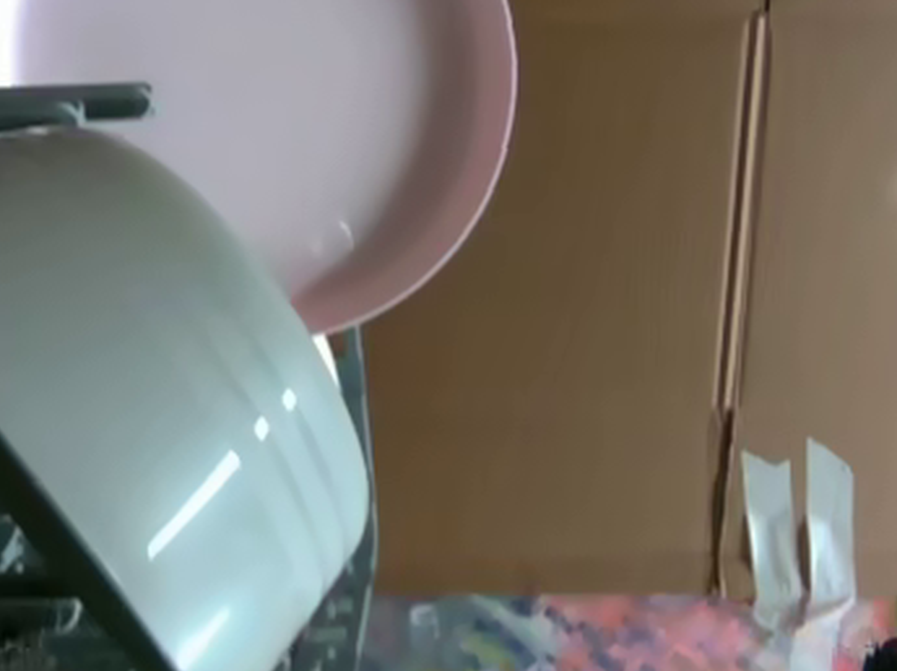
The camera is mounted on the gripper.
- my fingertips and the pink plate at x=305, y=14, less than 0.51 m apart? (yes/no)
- Yes
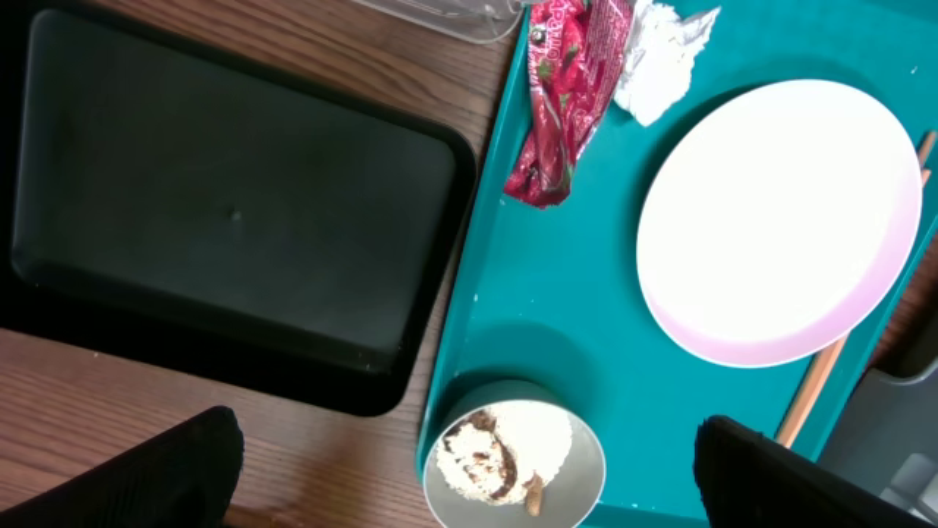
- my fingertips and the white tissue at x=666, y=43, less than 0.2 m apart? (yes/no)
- No
